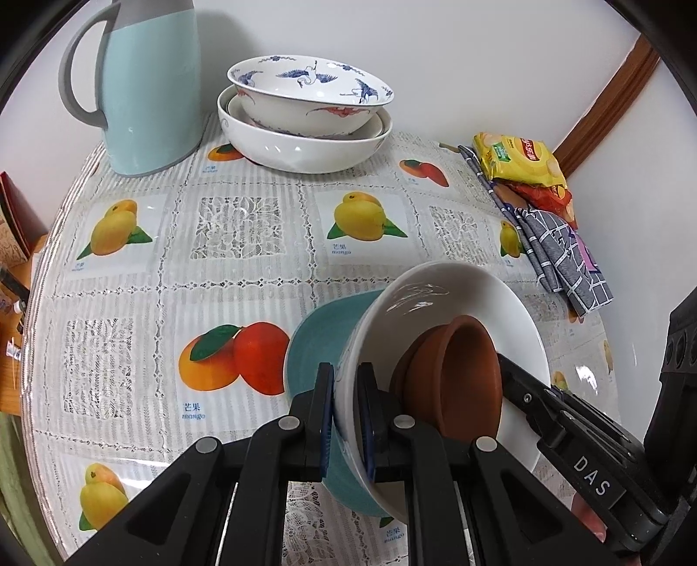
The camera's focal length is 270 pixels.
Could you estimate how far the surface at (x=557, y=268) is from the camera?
About 29.6 centimeters
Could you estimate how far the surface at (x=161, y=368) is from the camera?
About 15.1 centimeters
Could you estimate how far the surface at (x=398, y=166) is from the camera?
About 32.2 centimeters
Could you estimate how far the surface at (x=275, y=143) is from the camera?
About 19.2 centimeters
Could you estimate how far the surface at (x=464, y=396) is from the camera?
About 11.7 centimeters
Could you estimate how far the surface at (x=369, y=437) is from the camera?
About 7.3 centimeters
